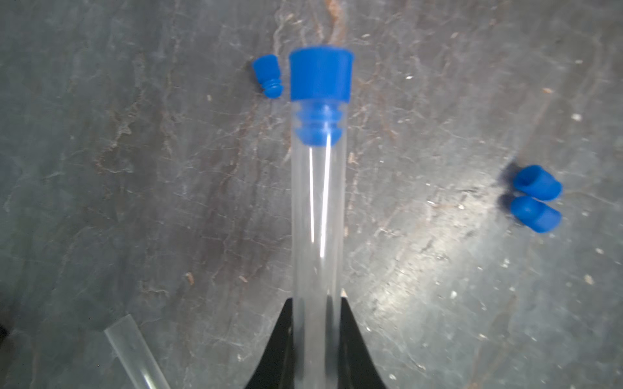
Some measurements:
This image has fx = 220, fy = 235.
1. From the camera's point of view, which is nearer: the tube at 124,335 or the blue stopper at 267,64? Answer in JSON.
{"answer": "blue stopper"}
